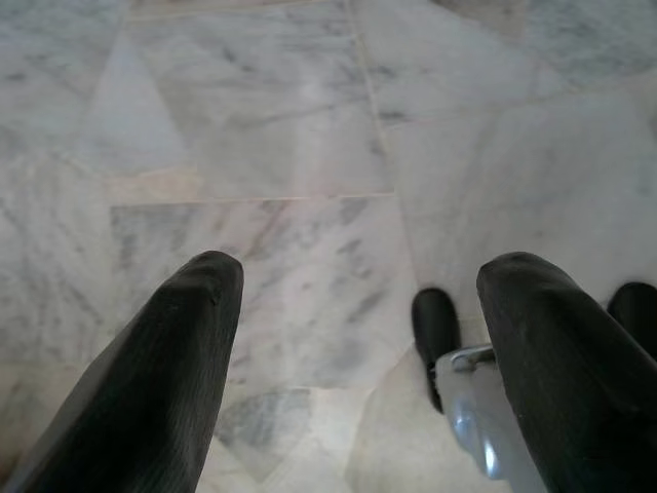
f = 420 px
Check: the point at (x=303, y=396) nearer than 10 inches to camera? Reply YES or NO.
NO

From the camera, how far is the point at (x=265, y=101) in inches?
around 27.2 inches

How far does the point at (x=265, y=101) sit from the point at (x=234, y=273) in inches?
around 25.8 inches

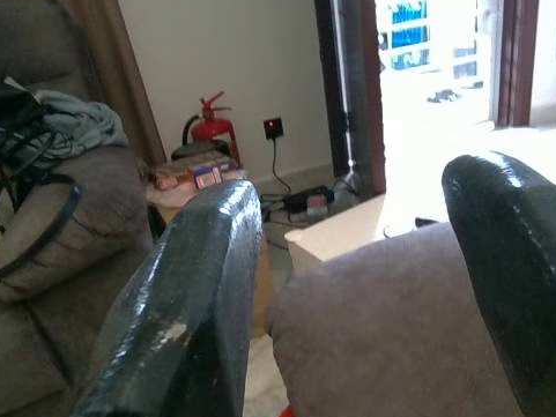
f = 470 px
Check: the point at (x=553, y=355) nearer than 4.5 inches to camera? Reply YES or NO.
YES

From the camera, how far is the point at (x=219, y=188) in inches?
around 3.4 inches

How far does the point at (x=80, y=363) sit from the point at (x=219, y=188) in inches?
around 39.3 inches

